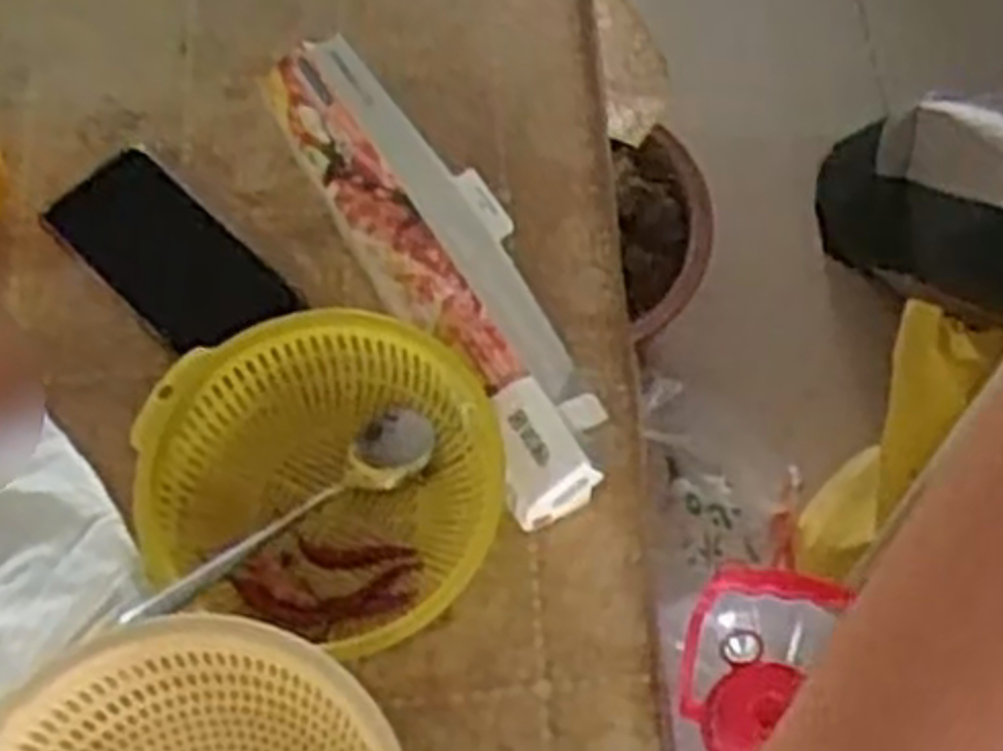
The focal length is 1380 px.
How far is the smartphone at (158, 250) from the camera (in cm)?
82.9
